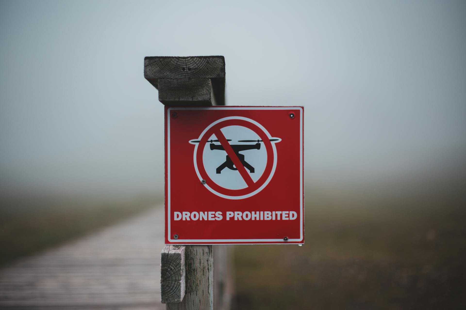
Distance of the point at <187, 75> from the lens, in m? 0.522 meters.
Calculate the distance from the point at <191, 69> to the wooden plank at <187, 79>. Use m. 0.018 meters.
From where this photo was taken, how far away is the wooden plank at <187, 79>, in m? 0.523 meters.
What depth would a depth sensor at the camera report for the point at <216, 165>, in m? 0.562 meters.
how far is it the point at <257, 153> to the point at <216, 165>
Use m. 0.078 meters.
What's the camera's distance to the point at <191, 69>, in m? 0.521 meters.
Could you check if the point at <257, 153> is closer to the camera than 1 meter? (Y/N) Y.
